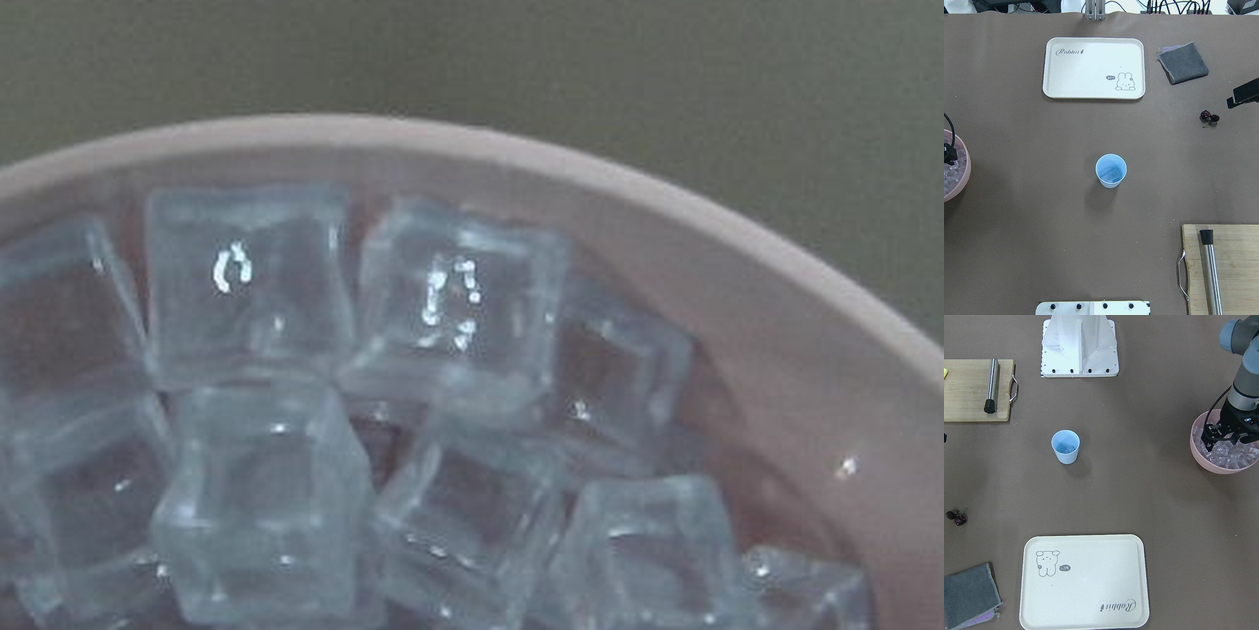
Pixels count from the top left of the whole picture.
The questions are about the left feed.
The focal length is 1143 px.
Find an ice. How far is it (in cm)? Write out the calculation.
Location: (273, 483)
Endpoints: (158, 505), (367, 505)
Apparent size = 367 - 158 = 209 px
True size: about 2.6 cm
Distance = focal length * true size / apparent size = 1143 * 2.6 / 209 = 14.2 cm
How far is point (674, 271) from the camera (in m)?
0.138
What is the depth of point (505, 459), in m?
0.144
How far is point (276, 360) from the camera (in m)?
0.141
